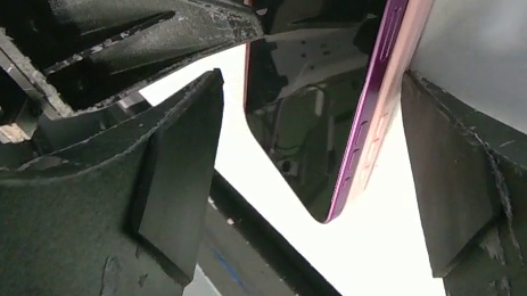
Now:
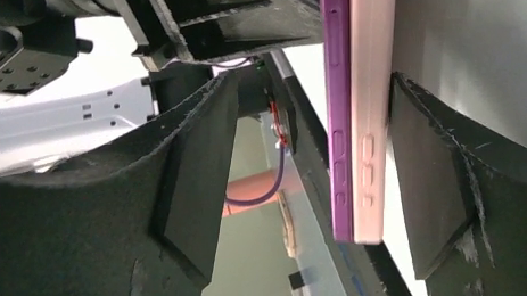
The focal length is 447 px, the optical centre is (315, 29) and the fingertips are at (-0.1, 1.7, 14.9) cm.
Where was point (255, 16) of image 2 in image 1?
[153, 34]
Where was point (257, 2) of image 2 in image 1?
[156, 17]
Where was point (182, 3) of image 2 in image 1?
[40, 44]
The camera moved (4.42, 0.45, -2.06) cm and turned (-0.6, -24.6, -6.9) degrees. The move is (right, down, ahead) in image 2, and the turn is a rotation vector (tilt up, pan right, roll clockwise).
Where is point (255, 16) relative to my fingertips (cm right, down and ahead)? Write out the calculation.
Same point in image 1: (153, 34)
Lens distortion: small
Corrected for the turn = (153, 34) rotated by (0.6, 24.6, 6.9) degrees = (352, 22)
Disparity in x = 352 - 255 = 97 px
Pixels from centre = 352 - 315 = 37 px
Depth = (focal length × move right - pixels from centre × move ahead) / disparity = (447 × 4.42 - 37 × (-2.06)) / 97 = (1975.74 - (-76.22)) / 97 = 2051.96 / 97 = 21.2 cm
Right of the camera = (x - centre x) × depth / focal length = (255 - 315) × 21.2 / 447 = -2.8 cm
Down from the camera = (y - centre y) × depth / focal length = (16 - 29) × 21.2 / 447 = -0.6 cm
Offset = (right, down, depth) - fingertips = (-2.8, -0.6, 21.2) - (-0.1, 1.7, 14.9) = (-2.7, -2.3, 6.3) cm
Would the fingertips close on that exact spot? no
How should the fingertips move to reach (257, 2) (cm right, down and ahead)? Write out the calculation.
Same point in image 1: (156, 17)
Lens distortion: small
Corrected for the turn = (156, 17) rotated by (0.6, 24.6, 6.9) degrees = (356, 6)
Disparity in x = 356 - 257 = 99 px
Pixels from centre = 356 - 315 = 41 px
Depth = (focal length × move right - pixels from centre × move ahead) / disparity = (447 × 4.42 - 41 × (-2.06)) / 99 = (1975.74 - (-84.46)) / 99 = 2060.2 / 99 = 20.8 cm
Right of the camera = (x - centre x) × depth / focal length = (257 - 315) × 20.8 / 447 = -2.7 cm
Down from the camera = (y - centre y) × depth / focal length = (2 - 29) × 20.8 / 447 = -1.3 cm
Offset = (right, down, depth) - fingertips = (-2.7, -1.3, 20.8) - (-0.1, 1.7, 14.9) = (-2.6, -3.0, 5.9) cm
Would the fingertips close on that exact spot? no
